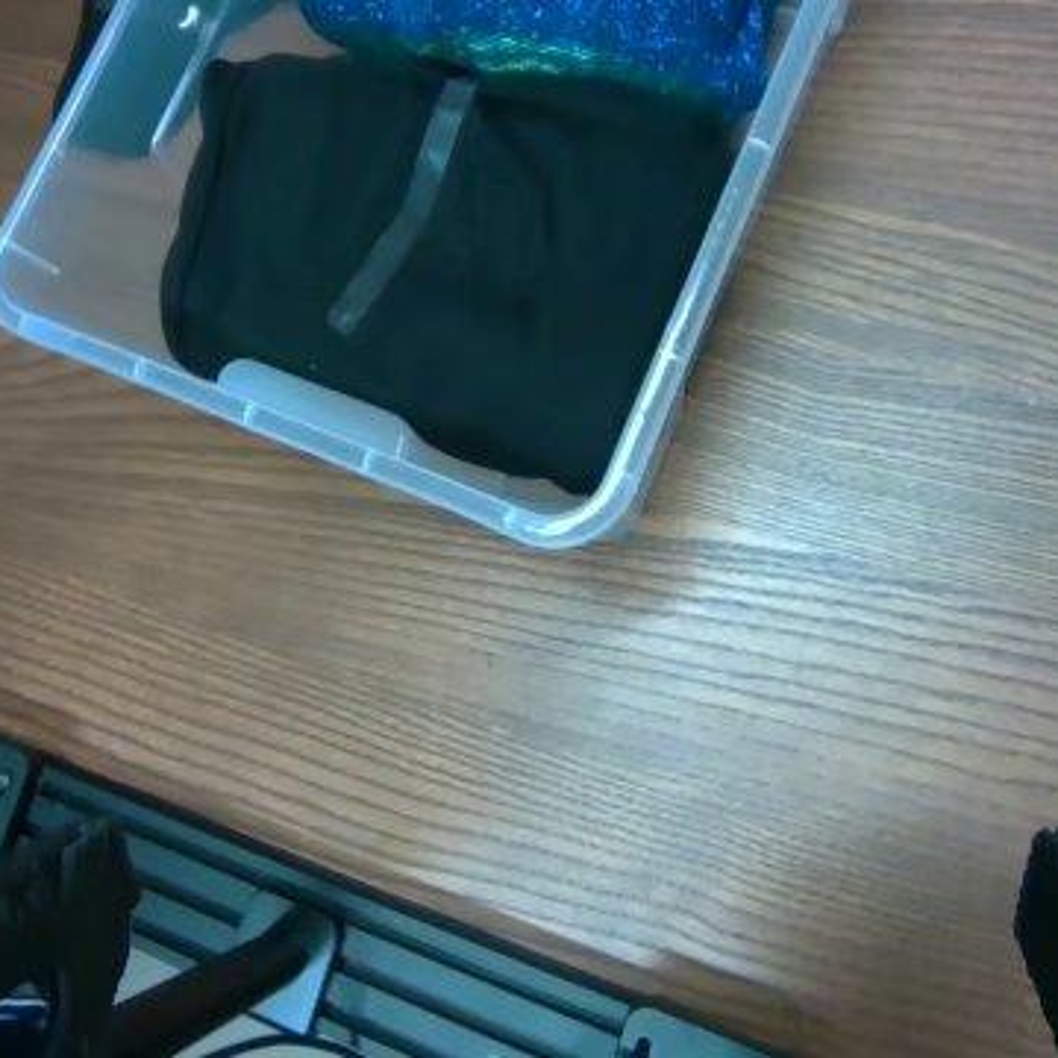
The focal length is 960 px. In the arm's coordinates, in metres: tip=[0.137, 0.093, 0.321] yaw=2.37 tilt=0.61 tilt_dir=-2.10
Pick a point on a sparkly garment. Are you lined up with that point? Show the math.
Sparkly garment: at (662, 54)
Where the gripper would land, going straight down: (703, 728)
Error right in the image ≈ -0.008 m
Error up in the image ≈ 0.272 m
Image right, in the arm's axes = (cos(yaw), sin(yaw)) = (cos(2.37), sin(2.37)) = (-0.717, 0.697)
Image up, in the arm's axes = (-sin(yaw), cos(yaw)) = (-0.697, -0.717)
Move = error right · image right + error up · image up = -0.008 · (-0.717, 0.697) + 0.272 · (-0.697, -0.717) = (-0.184, -0.201) m
Target = tip + move = (0.137, 0.093) + (-0.184, -0.201) = (-0.047, -0.108) m
Length of the move = √((-0.184)² + (-0.201)²) = 0.273 m
Lined up (within 0.02 m)? 0.273 ≥ 0.02, so no
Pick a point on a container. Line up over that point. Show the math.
Container: at (74, 260)
Where the gripper would land, going straight down: (703, 728)
Error right in the image ≈ -0.253 m
Error up in the image ≈ 0.193 m
Image right, in the arm's axes = (cos(yaw), sin(yaw)) = (cos(2.37), sin(2.37)) = (-0.717, 0.697)
Image up, in the arm's axes = (-sin(yaw), cos(yaw)) = (-0.697, -0.717)
Move = error right · image right + error up · image up = -0.253 · (-0.717, 0.697) + 0.193 · (-0.697, -0.717) = (0.047, -0.315) m
Target = tip + move = (0.137, 0.093) + (0.047, -0.315) = (0.184, -0.222) m
Length of the move = √(0.047² + (-0.315)²) = 0.318 m
Lined up before the move (within 0.02 m)? 0.318 ≥ 0.02, so no
